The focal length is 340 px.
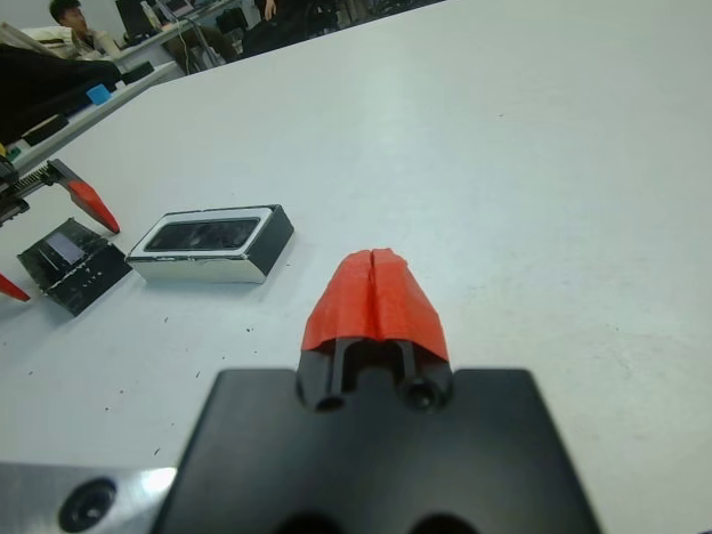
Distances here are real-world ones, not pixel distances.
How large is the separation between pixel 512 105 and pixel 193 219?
9.99 inches

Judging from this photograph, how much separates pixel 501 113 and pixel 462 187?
9.7cm

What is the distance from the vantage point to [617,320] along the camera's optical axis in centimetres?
12.6

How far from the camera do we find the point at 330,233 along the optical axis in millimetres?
224

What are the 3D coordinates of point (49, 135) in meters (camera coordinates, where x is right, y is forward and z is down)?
(-0.721, 0.836, -0.309)

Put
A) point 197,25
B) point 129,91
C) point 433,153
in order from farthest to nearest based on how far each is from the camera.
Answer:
1. point 197,25
2. point 129,91
3. point 433,153

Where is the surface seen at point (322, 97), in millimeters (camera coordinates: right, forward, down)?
(-38, 408, -194)

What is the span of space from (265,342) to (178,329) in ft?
0.209

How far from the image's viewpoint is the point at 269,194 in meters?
0.285

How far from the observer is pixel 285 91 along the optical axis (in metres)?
0.464

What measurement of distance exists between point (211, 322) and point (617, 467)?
193 mm

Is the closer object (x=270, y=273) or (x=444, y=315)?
(x=444, y=315)

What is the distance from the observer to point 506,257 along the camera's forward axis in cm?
16.6

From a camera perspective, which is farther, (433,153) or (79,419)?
(433,153)

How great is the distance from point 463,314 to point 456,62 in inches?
12.71

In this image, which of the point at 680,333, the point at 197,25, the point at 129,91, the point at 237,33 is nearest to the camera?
the point at 680,333

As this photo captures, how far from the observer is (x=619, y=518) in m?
0.084

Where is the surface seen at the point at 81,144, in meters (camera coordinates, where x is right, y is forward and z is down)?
(-0.485, 0.631, -0.216)

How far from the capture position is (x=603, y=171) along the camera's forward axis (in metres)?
0.188

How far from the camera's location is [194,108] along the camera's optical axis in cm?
54.3

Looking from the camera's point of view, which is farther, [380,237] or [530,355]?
[380,237]

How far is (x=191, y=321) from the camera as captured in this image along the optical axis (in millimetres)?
203

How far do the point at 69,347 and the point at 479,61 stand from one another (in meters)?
0.423
